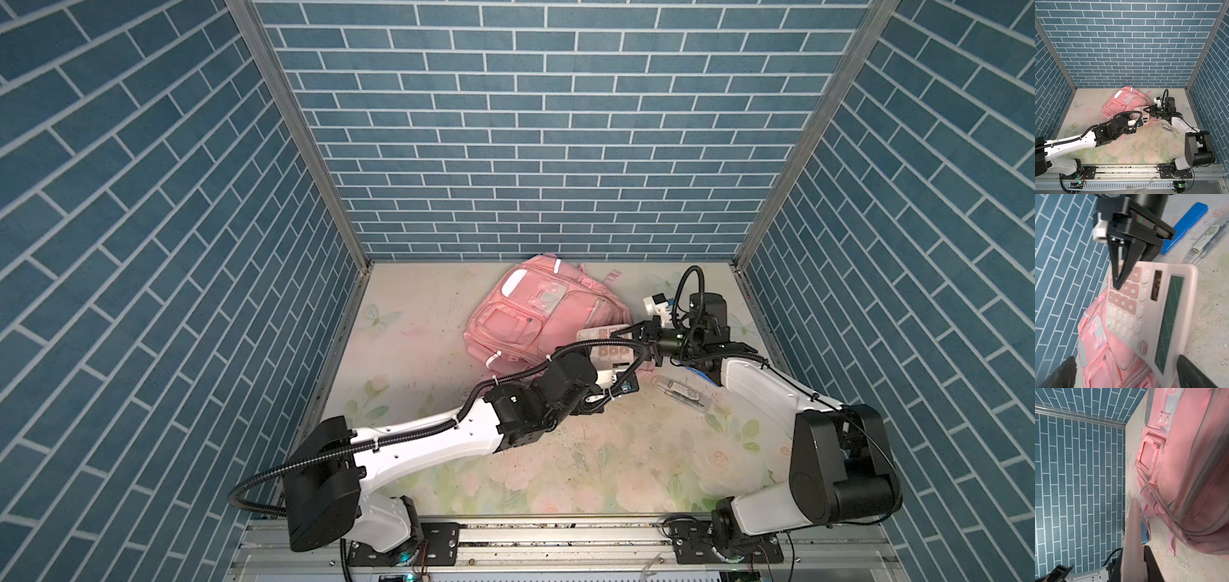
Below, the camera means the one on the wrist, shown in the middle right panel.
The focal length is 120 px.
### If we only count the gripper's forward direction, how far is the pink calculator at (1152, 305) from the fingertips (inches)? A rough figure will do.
Around 2 in to go.

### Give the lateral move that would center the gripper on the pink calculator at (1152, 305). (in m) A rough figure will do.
Should be 0.03 m to the right.

